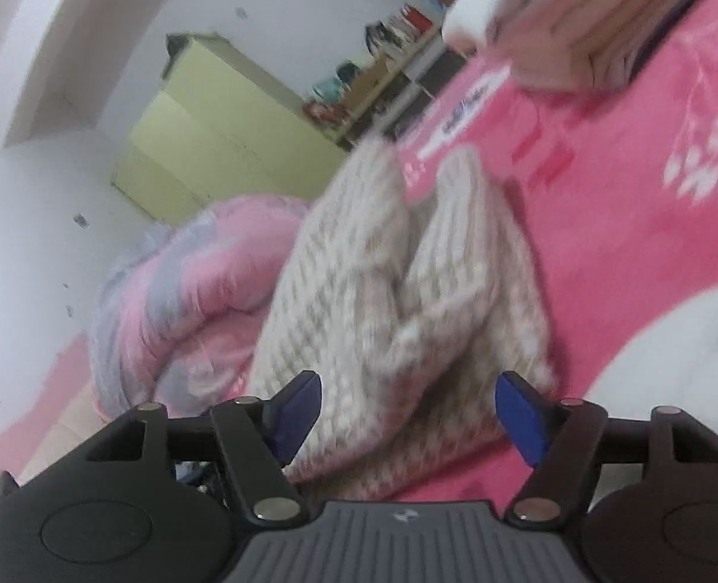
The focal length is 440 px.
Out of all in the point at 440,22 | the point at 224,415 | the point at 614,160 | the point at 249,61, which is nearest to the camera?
the point at 224,415

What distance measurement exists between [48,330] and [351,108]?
184.1cm

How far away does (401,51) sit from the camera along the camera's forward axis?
205.3 cm

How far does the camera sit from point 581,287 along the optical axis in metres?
0.187

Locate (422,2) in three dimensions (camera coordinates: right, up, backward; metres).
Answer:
(0.298, 1.529, -1.969)

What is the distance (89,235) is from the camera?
208.6cm

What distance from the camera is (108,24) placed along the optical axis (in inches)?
88.78

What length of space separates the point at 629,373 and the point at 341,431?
118 millimetres

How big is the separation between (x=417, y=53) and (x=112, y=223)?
6.314 feet

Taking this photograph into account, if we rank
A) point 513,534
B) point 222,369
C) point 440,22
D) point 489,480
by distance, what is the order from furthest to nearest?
point 440,22, point 222,369, point 489,480, point 513,534

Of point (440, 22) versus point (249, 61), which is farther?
point (249, 61)

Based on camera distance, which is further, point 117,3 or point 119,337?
point 117,3

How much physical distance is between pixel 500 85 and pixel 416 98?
5.268 feet

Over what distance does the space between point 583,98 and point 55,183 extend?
2.709 m

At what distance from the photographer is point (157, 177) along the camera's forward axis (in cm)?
237.0

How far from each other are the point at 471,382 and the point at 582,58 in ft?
0.907

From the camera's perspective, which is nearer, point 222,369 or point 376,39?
point 222,369

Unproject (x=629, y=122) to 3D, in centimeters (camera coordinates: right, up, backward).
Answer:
(17.4, 11.1, -23.4)

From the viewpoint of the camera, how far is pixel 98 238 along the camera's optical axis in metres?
2.118

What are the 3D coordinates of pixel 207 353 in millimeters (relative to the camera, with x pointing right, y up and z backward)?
(-364, -147, -1012)

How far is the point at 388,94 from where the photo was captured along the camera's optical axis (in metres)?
2.125

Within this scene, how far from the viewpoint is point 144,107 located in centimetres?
254.5

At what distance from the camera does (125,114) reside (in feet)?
8.459
